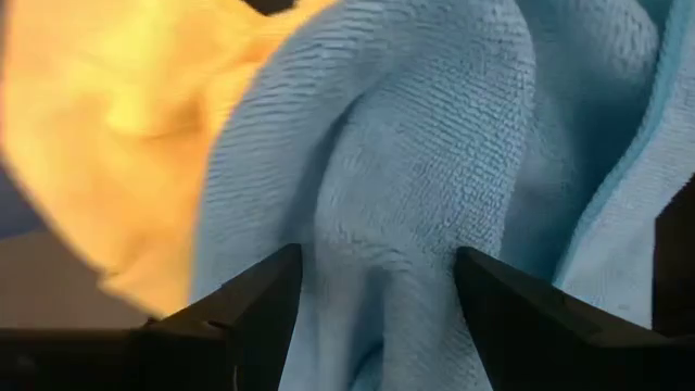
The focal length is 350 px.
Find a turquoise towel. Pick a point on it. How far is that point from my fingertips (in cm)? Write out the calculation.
Where the fingertips would meet: pixel (383, 258), depth ≈ 10.9 cm
Turquoise towel: pixel (436, 196), depth ≈ 10.3 cm
Forward = object depth − fingertip depth = 10.3 − 10.9 = -0.6 cm
Right of the fingertips ≈ 1.5 cm
Down from the fingertips ≈ -1.9 cm
Total distance = √(forward² + right² + down²) = √((-0.6)² + 1.5² + (-1.9)²) = 2.5 cm
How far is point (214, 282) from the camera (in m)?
0.111
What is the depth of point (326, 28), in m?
0.088
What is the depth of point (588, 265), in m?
0.113
